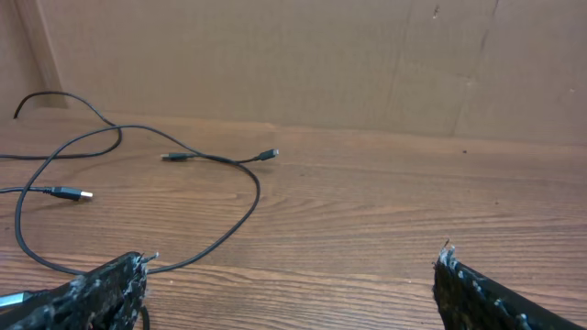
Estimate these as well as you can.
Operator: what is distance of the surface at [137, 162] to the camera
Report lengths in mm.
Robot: Roughly 456 millimetres
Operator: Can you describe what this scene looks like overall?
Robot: Several dark cables with plugs on their ends lie loosely on a brown wood-grain surface, mostly towards the left. A plain tan panel stands along the back, and the right side of the surface is mostly clear. Dark, textured gripper fingertips show at the bottom edge.
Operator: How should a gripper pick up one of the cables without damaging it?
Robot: Grip it gently by the plug's housing rather than its metal tip, and lift slowly in case it snags on another cable.
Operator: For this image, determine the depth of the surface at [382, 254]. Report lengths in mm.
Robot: Roughly 326 millimetres
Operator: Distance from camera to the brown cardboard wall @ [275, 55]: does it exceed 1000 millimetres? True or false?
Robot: False
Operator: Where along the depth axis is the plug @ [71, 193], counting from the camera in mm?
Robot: Roughly 356 millimetres
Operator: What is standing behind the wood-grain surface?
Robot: A plain tan upright panel stands along the back of the surface.
